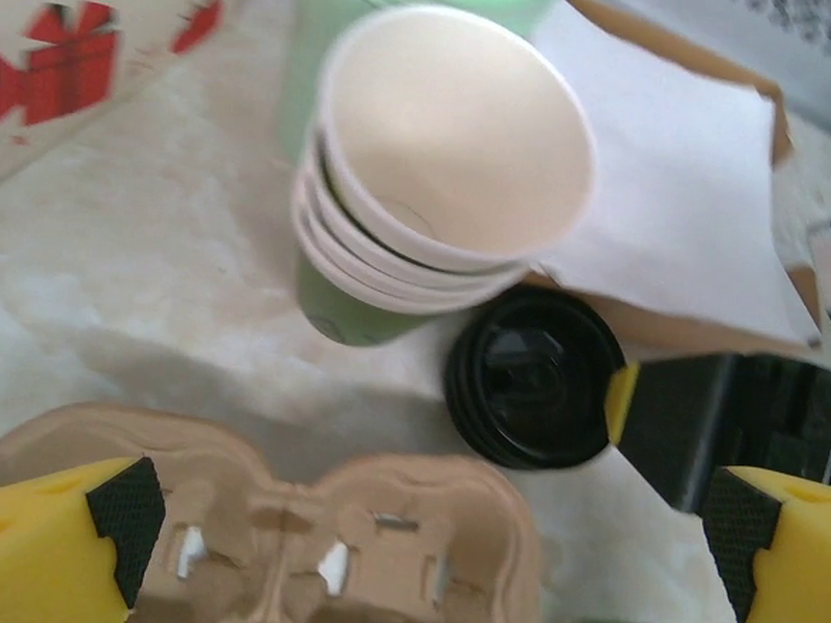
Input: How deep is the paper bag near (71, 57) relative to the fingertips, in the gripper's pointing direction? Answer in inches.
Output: 7.6 inches
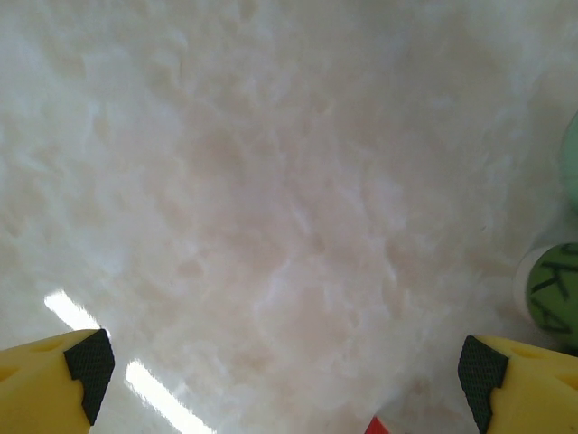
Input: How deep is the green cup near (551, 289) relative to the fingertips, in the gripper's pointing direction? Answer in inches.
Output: 4.2 inches
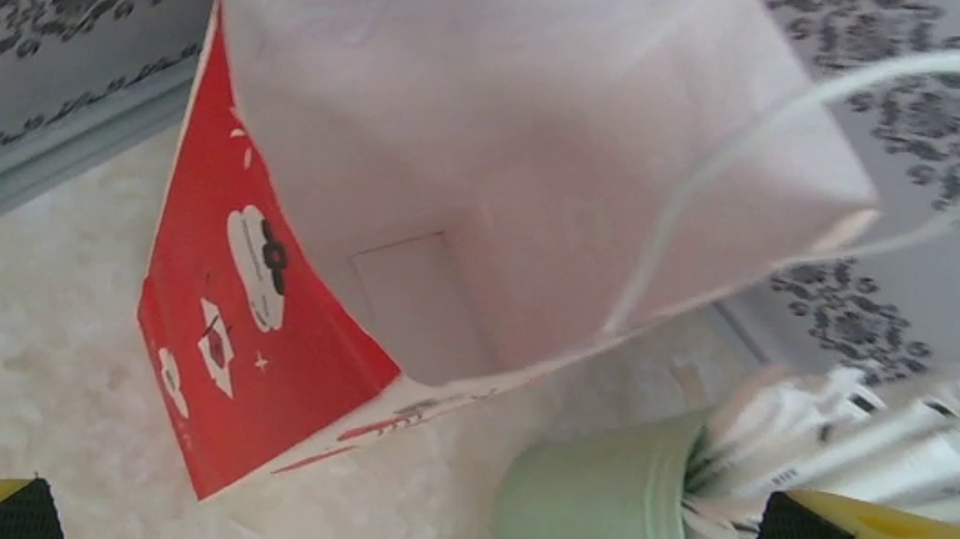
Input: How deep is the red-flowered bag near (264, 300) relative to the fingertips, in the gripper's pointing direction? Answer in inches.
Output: 4.7 inches
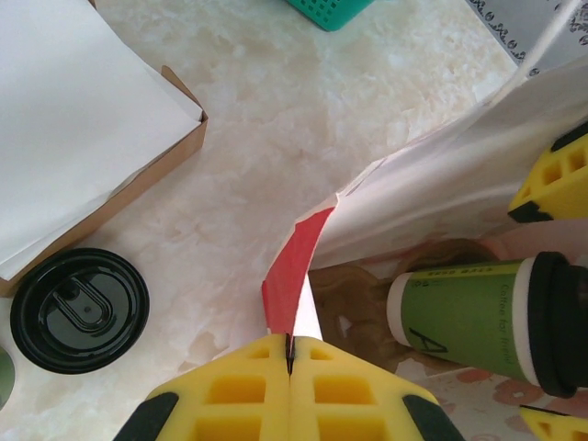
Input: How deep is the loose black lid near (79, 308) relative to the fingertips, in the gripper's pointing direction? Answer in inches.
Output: 5.7 inches
